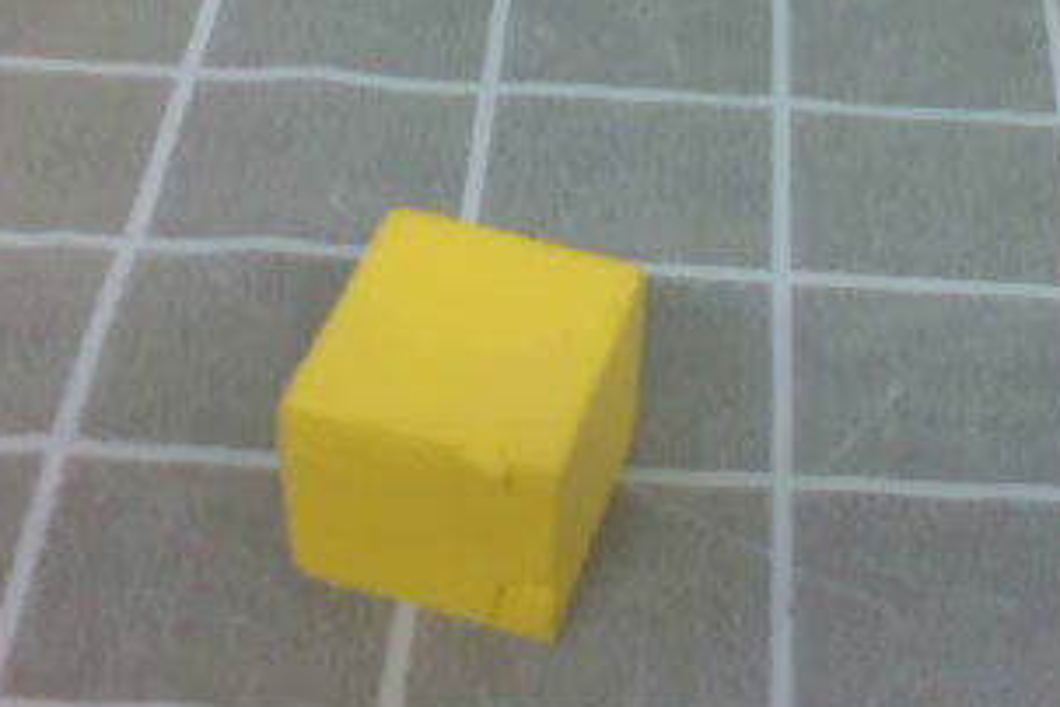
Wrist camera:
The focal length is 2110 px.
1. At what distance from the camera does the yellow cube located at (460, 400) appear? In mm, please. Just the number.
251
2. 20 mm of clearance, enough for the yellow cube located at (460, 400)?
Nope.
